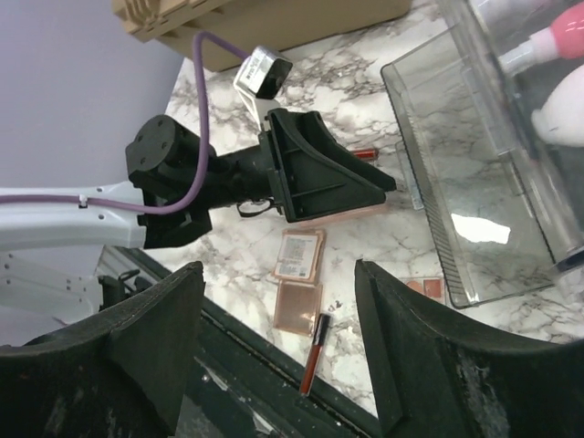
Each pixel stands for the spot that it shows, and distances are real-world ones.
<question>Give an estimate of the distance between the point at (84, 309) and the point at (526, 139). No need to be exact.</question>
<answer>58 centimeters</answer>
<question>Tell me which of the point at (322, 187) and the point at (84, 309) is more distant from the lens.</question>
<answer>The point at (84, 309)</answer>
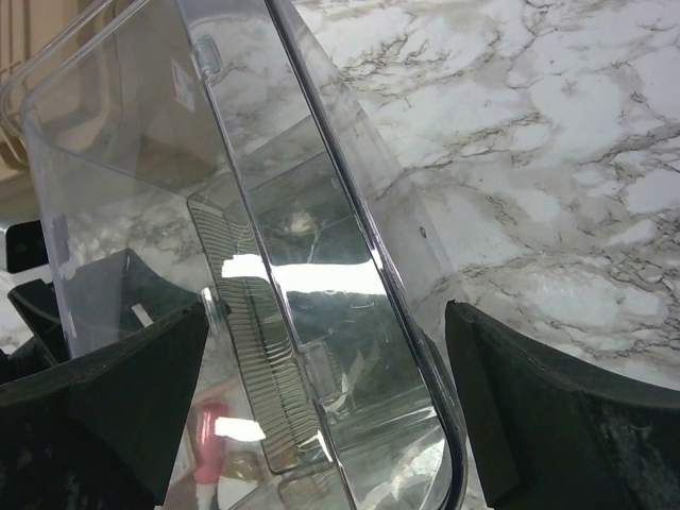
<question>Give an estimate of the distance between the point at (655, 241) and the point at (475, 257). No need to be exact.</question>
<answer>16 centimeters</answer>
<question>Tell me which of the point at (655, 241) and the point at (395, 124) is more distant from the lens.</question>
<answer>The point at (395, 124)</answer>
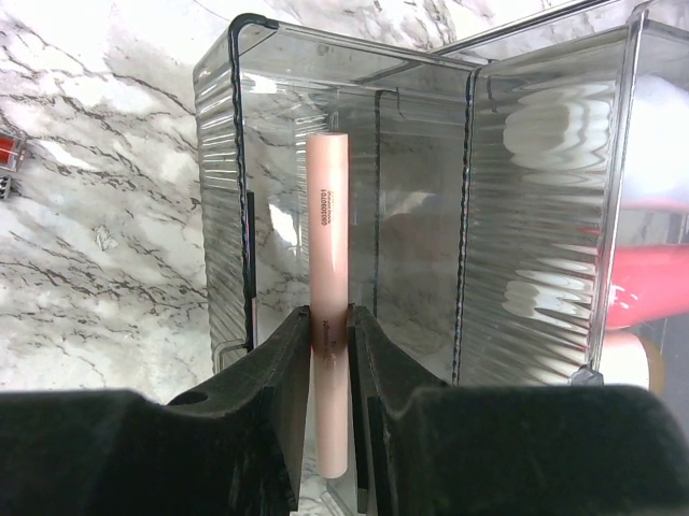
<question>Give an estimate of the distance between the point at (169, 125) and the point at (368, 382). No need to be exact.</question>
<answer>16 centimeters</answer>
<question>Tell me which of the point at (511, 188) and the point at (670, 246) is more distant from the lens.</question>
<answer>The point at (670, 246)</answer>
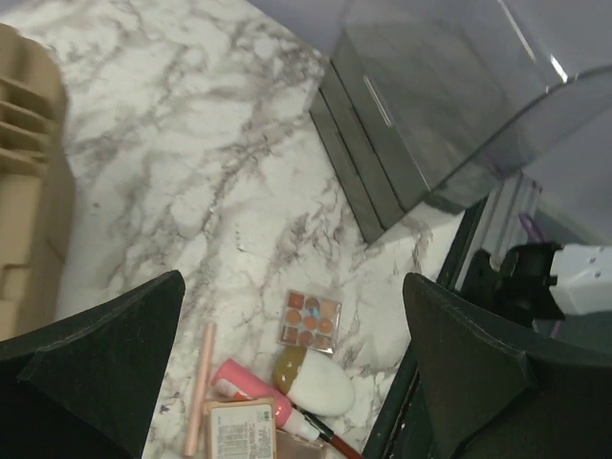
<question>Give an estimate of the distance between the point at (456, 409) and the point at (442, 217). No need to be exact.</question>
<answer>48 centimeters</answer>
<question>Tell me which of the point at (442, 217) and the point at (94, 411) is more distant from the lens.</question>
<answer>The point at (442, 217)</answer>
